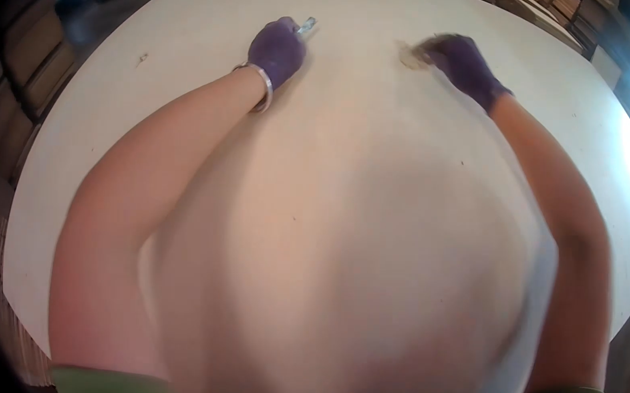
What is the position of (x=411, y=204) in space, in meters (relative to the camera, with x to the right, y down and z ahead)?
(0.094, 0.009, 0.229)

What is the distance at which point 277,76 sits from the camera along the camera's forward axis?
0.246 meters

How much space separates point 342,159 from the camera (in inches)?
9.90

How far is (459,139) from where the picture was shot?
0.879ft

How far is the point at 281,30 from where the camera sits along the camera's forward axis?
261 mm

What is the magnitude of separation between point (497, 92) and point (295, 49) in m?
0.253

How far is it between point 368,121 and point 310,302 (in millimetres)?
207

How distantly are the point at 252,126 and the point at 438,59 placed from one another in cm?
26.8

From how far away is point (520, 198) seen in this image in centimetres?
22.9

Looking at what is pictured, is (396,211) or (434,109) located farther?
(434,109)

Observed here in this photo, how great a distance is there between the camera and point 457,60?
0.245 meters

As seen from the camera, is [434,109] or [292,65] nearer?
[292,65]

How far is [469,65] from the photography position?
231 mm

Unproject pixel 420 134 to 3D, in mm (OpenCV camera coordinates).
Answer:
(126, -73, 269)

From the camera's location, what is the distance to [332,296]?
198 millimetres

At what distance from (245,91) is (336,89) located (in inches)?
5.12

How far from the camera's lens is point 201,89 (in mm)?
190

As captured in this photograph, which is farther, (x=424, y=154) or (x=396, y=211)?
(x=424, y=154)

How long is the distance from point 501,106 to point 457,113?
7.8 cm

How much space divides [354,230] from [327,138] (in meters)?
0.106

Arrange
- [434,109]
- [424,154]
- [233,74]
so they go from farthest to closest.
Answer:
1. [434,109]
2. [424,154]
3. [233,74]

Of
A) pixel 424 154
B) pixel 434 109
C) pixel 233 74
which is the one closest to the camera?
pixel 233 74

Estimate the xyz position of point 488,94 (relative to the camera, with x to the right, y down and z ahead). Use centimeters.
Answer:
(20.6, -11.8, 22.1)
